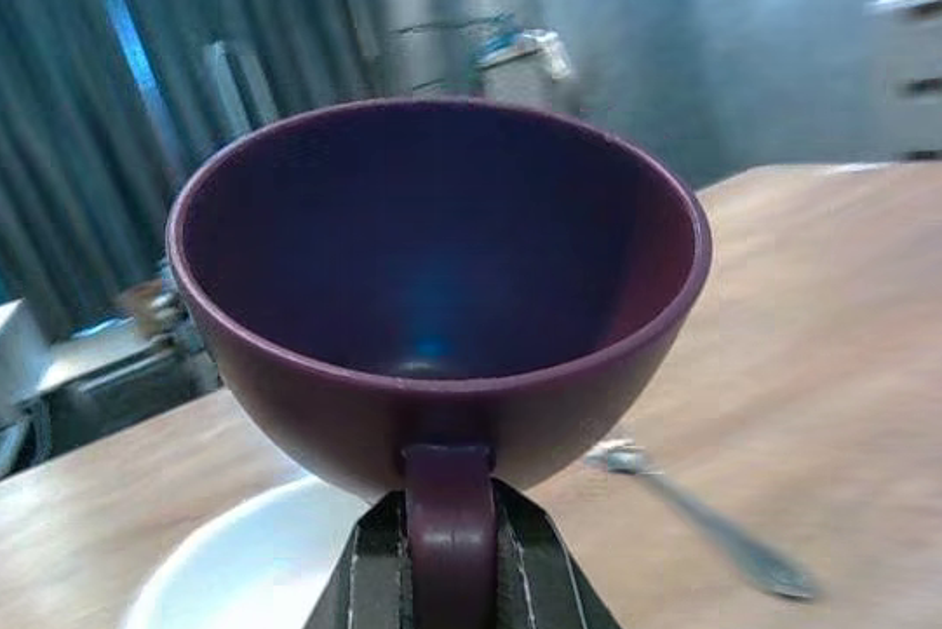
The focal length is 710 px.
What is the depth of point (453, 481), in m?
0.096
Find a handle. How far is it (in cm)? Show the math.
Location: (448, 486)
Endpoints: (409, 546), (494, 543)
Span in pixels = √((494 - 409)² + (546 - 543)²) = 85 px
True span ≈ 1.1 cm
Distance from the camera = focal length · true span / span in pixels = 710 · 1.1 / 85 = 9.2 cm
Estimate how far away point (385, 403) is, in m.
0.096
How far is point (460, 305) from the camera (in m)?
0.172
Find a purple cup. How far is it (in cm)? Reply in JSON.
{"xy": [437, 291], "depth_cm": 17.2}
